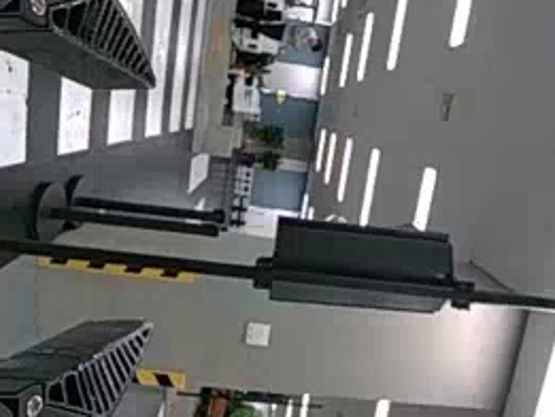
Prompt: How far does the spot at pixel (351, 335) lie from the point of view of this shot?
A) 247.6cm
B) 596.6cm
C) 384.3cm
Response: A

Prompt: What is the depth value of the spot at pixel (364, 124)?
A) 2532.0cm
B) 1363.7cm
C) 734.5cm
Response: C

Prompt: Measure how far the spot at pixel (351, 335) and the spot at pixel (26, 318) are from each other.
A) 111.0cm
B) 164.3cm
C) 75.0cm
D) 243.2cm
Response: B

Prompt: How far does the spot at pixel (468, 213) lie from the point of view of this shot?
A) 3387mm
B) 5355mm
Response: A

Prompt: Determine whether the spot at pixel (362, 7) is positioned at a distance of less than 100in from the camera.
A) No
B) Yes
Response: A

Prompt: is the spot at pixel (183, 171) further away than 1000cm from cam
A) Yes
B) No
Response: B

